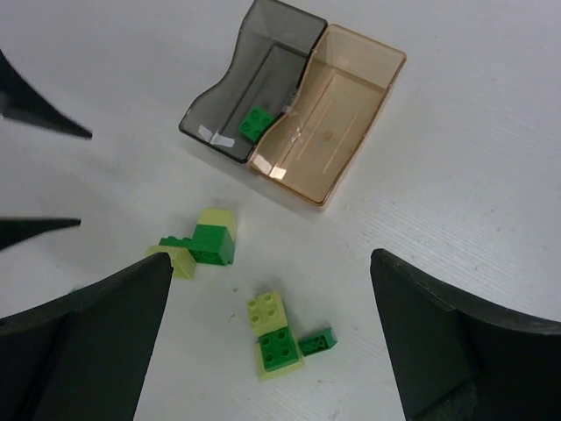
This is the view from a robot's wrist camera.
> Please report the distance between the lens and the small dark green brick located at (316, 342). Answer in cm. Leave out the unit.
33.4
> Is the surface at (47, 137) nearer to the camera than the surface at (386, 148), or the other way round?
surface at (386, 148)
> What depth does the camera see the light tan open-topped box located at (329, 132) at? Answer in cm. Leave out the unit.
37.4
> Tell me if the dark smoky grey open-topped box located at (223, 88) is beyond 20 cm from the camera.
yes
